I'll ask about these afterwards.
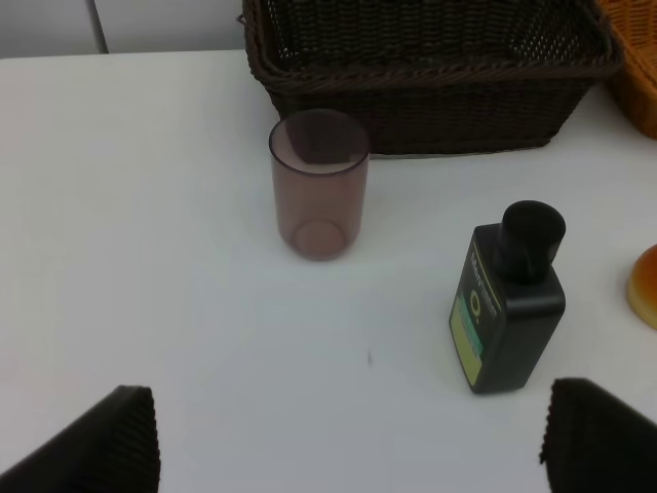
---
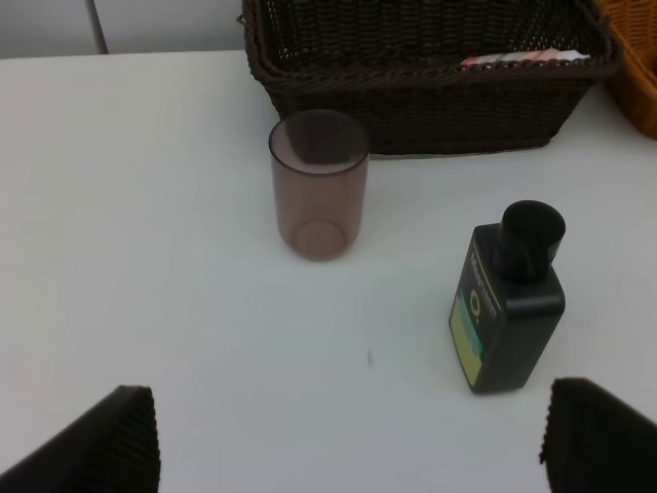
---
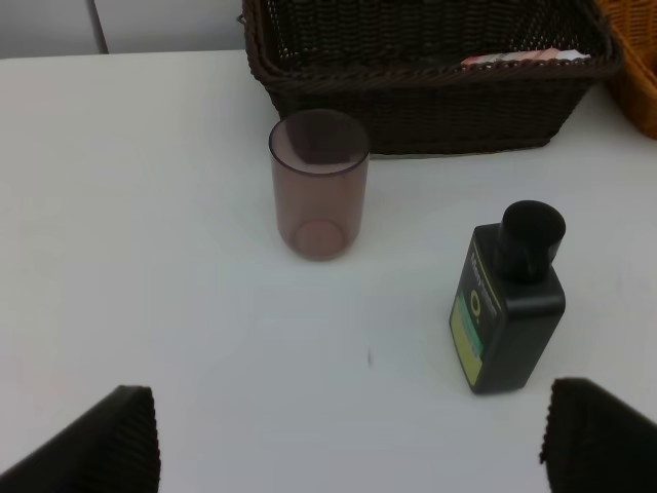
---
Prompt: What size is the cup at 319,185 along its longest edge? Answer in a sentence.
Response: At full length, the cup at 319,185 measures close to 109 mm.

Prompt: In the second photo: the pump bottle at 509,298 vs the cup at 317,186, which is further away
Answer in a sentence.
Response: For the pump bottle at 509,298 versus the cup at 317,186, the deeper object is the cup.

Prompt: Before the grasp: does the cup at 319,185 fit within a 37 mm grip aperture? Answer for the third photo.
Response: no

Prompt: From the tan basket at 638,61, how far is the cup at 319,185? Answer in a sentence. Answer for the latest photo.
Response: In the real scene, the tan basket at 638,61 and the cup at 319,185 are separated by 340 mm, point to point.

